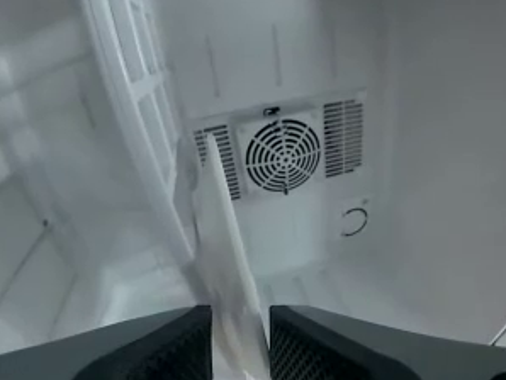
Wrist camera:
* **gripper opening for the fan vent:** 8.3 cm.
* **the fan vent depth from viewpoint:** 26.1 cm.
